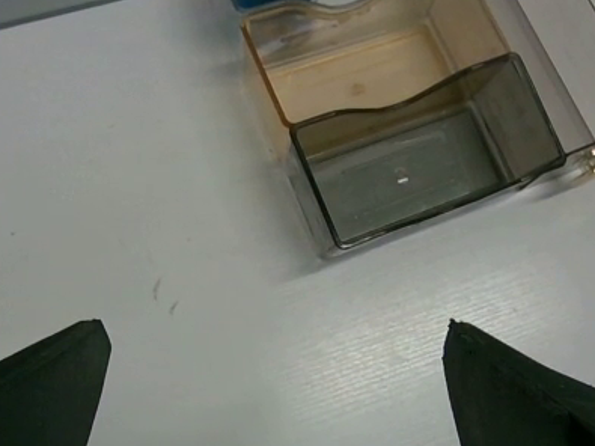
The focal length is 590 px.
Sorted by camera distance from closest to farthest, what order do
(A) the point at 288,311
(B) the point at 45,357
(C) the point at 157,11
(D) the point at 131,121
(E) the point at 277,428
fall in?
(B) the point at 45,357
(E) the point at 277,428
(A) the point at 288,311
(D) the point at 131,121
(C) the point at 157,11

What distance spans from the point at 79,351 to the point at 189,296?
0.835 ft

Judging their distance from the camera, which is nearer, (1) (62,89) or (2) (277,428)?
(2) (277,428)

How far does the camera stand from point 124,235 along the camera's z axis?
391 mm

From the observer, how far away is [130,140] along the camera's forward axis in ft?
1.353

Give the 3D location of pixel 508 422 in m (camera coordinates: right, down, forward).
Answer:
(0.037, 0.035, 0.102)

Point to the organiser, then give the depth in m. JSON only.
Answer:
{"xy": [430, 94], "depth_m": 0.390}

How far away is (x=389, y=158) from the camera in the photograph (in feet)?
1.389

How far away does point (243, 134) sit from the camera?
423mm

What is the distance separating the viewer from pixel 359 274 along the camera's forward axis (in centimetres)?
40.0

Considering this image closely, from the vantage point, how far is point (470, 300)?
402 mm

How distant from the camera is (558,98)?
457mm

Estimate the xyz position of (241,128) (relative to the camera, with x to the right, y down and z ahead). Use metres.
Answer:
(-0.040, -0.066, 0.424)

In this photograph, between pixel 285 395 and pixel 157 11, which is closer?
pixel 285 395

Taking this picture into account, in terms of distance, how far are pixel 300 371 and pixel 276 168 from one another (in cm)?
14.1

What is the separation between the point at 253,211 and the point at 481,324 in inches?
6.81

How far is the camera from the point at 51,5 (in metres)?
0.455

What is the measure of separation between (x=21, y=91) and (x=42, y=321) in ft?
0.538
